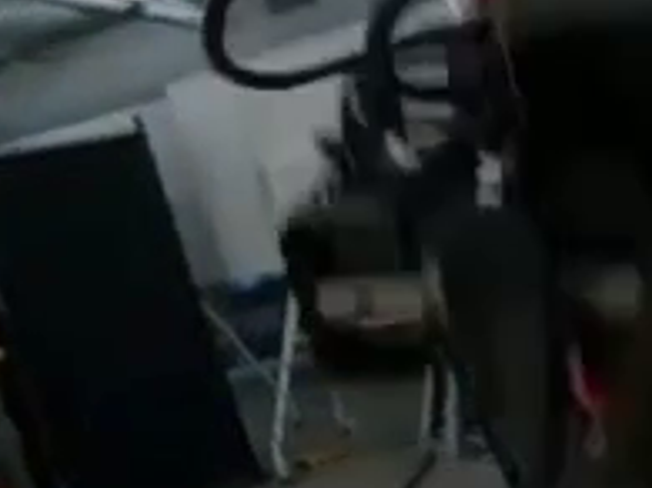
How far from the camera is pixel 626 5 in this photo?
280 mm

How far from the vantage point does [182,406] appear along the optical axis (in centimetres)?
470.3

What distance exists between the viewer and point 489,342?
0.309m

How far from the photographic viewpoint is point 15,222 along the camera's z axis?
4.663 m

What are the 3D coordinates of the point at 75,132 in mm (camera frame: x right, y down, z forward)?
(-996, -441, 4816)

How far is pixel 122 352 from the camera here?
466.6 cm

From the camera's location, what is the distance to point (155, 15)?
5.433m

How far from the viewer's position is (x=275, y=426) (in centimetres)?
493.0

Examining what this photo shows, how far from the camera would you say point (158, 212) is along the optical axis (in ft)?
15.864

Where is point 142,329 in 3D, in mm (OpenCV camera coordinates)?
(-740, 365, 4710)

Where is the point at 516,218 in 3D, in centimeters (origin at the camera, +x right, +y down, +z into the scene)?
(5.1, -0.7, 28.7)

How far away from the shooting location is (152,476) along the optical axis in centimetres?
462.4
